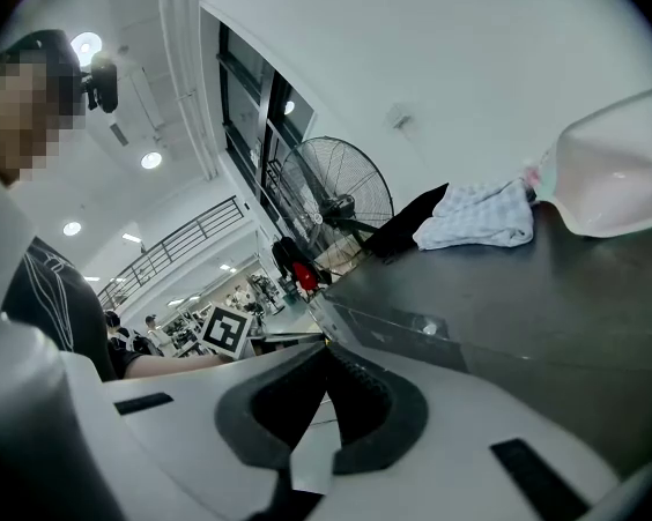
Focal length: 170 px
- how far is the point at (195, 183) from the point at (237, 181) in real life
In meters, please.
- 1.73 m
- what depth is the point at (305, 108) at
In meters, please.
- 1.47 m
- Of the point at (404, 263) and the point at (195, 183), which lies nearer to the camera?
- The point at (404, 263)
